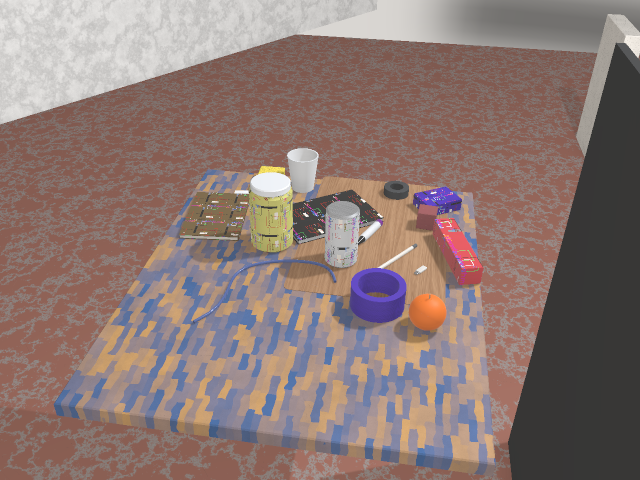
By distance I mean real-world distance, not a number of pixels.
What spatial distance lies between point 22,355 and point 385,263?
1.61m

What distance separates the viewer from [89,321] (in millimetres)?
2469

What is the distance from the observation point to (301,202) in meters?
1.48

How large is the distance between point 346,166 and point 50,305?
1.73m

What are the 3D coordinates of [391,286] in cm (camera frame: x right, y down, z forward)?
(13.4, 8.7, 120.4)

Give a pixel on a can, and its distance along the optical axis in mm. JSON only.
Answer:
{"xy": [341, 234], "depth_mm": 1241}

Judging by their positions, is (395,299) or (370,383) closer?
(370,383)

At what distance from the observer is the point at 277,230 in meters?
1.30

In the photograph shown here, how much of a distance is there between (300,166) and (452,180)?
2121mm

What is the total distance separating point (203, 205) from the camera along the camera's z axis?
146.9 centimetres

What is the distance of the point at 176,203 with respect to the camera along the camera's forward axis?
3218 millimetres

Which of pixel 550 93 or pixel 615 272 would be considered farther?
pixel 550 93

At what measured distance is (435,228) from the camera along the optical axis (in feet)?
4.51

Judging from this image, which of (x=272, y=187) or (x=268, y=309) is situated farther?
(x=272, y=187)

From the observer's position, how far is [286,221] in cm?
130.0

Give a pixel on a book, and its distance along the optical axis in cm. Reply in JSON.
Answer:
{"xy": [215, 216], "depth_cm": 143.0}

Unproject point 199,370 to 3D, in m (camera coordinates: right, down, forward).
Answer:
(-0.196, 0.213, 1.049)

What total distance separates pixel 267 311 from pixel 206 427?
0.891 ft

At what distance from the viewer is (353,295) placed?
115.8 cm
